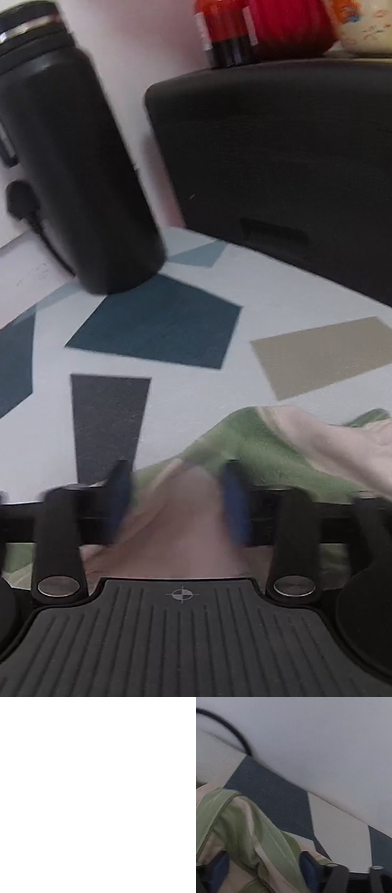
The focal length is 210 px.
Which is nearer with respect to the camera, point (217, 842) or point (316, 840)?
point (217, 842)

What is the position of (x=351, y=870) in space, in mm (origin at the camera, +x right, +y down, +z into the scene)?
(63, 78, 203)

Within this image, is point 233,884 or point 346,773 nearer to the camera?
point 233,884

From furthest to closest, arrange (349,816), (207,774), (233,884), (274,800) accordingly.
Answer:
1. (349,816)
2. (274,800)
3. (207,774)
4. (233,884)

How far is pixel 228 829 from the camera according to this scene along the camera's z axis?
0.140 meters

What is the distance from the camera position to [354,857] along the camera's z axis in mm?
216

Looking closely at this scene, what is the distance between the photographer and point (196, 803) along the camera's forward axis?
0.457 ft

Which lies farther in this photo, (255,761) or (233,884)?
(255,761)

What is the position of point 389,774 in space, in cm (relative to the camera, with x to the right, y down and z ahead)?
(12.0, -2.6, 23.7)

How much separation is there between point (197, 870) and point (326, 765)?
0.193 m

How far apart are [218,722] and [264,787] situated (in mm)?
94

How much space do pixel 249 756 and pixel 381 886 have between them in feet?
0.640

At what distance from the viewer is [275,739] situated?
0.756 ft

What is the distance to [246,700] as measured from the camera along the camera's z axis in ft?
0.667

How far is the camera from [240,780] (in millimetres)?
210

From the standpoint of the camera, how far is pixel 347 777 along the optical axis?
0.251 metres

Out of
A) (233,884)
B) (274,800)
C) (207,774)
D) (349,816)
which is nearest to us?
(233,884)

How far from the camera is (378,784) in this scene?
0.817 ft

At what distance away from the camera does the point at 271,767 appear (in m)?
0.254

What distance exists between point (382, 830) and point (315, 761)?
0.156 metres

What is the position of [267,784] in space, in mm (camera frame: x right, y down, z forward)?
(-29, -12, 228)

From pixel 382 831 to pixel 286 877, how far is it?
22.0 centimetres

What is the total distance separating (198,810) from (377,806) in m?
0.230
